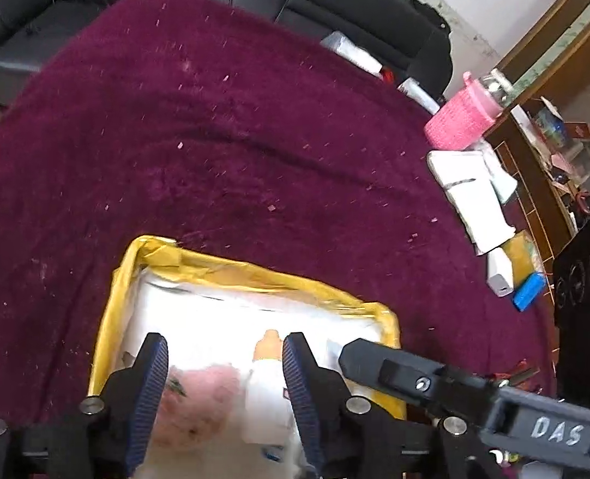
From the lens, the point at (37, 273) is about 0.142 metres away.
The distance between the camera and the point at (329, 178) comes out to 0.323 metres.
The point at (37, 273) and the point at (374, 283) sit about 0.255 metres from each other.
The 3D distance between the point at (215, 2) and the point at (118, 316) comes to 0.499 metres.
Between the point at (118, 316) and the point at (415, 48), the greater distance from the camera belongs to the point at (415, 48).
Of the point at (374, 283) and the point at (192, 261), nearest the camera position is the point at (192, 261).
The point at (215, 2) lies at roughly 0.418 metres from the camera.
